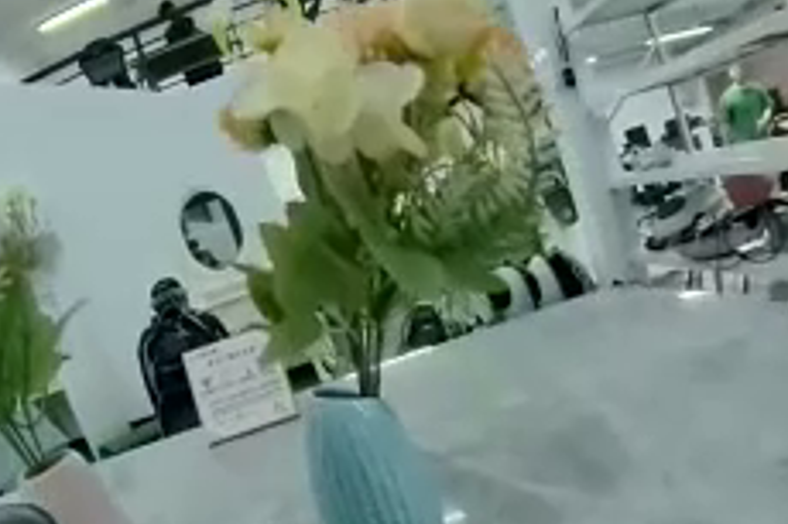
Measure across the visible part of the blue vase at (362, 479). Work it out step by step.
Real size: about 5.0 cm
Opposite edges: (314, 489), (422, 468)
Apparent size = sqrt((422 - 314)^2 + (489 - 468)^2) = 110 px
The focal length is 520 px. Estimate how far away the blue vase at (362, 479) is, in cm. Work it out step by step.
Depth = focal length * real size / apparent size = 520 * 5.0 / 110 = 23.6 cm
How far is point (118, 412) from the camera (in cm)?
355.5
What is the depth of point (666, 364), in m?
0.418
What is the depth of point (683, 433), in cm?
31.3
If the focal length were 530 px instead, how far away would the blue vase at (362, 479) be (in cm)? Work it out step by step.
Depth = focal length * real size / apparent size = 530 * 5.0 / 110 = 24.1 cm
